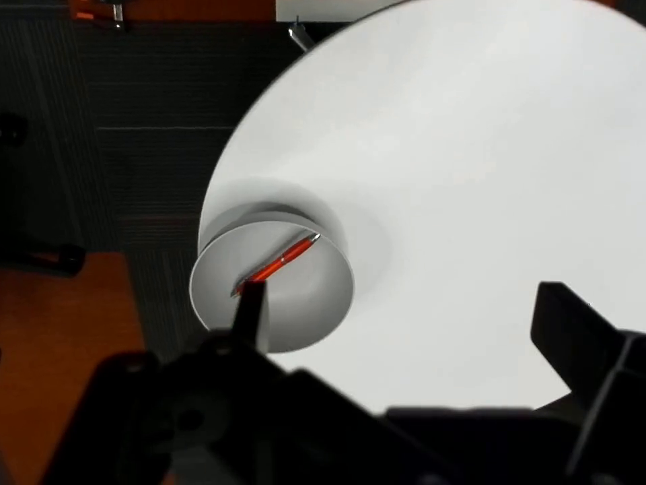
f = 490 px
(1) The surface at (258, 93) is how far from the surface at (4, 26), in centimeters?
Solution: Approximately 57.8 centimeters.
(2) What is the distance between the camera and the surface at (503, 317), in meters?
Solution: Approximately 0.646 meters.
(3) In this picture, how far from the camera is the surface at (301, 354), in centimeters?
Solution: Approximately 64.9 centimeters.
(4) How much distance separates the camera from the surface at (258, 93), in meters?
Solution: Approximately 1.210 meters.
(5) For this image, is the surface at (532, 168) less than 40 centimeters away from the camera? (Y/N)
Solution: N.
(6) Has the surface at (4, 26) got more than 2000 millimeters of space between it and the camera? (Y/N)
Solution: N.
